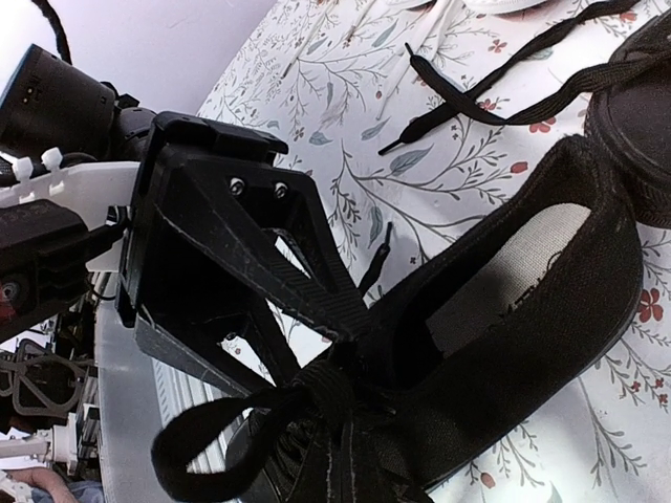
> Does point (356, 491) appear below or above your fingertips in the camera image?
below
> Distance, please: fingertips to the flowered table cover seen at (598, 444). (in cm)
10.4 centimetres
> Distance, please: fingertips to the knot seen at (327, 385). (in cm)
1.5 centimetres
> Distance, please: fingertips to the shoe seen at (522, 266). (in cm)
9.2 centimetres
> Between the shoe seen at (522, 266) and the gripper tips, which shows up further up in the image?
the shoe seen at (522, 266)
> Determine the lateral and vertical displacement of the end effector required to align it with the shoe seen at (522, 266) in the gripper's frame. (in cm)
7.2 centimetres right, 2.6 centimetres up
